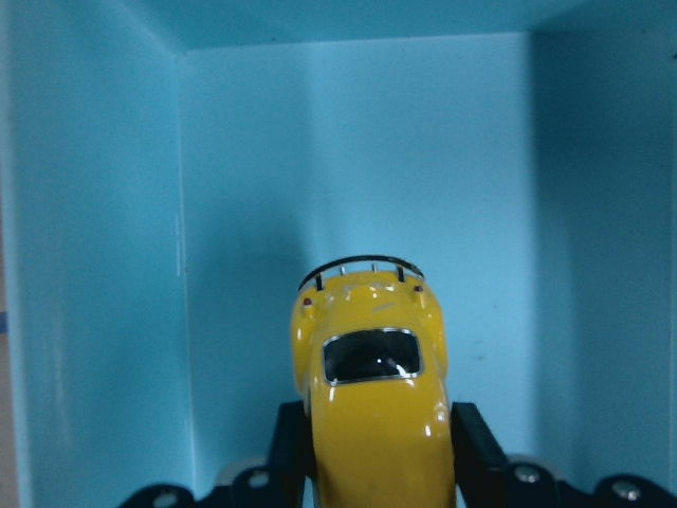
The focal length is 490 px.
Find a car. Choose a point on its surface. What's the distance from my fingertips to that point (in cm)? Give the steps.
Where the fingertips would meet: pixel (377, 434), depth ≈ 16.0 cm
Car: pixel (367, 323), depth ≈ 13.3 cm
Forward = object depth - fingertip depth = 13.3 - 16.0 = -2.7 cm
Right of the fingertips ≈ -0.5 cm
Down from the fingertips ≈ -4.0 cm
Distance = √(forward² + right² + down²) = √((-2.7)² + (-0.5)² + (-4.0)²) = 4.9 cm
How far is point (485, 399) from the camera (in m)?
0.221
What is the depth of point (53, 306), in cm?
14.3
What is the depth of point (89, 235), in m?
0.160
